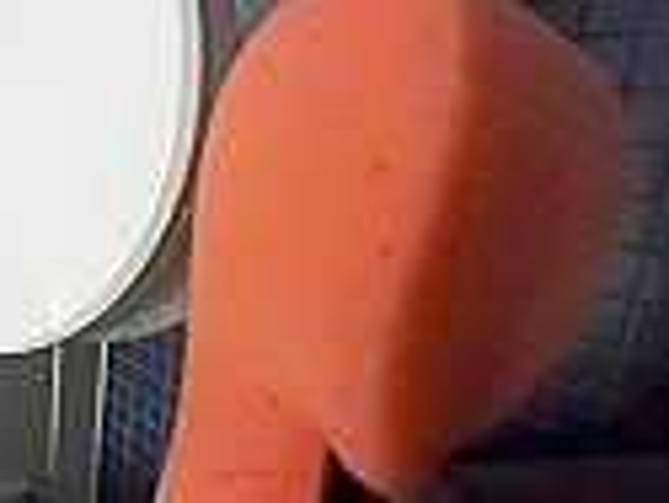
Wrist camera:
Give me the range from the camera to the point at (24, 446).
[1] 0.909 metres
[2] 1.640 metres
[1]
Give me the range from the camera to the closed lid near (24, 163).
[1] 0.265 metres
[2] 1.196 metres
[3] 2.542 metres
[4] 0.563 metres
[1]
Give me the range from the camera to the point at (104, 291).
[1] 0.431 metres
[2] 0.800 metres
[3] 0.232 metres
[3]
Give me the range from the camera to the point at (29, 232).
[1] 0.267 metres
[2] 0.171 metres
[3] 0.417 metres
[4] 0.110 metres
[1]
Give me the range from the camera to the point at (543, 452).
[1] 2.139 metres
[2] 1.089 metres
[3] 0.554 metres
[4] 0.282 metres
[3]
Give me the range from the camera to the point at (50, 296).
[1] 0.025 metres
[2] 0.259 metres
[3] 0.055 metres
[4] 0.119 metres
[2]
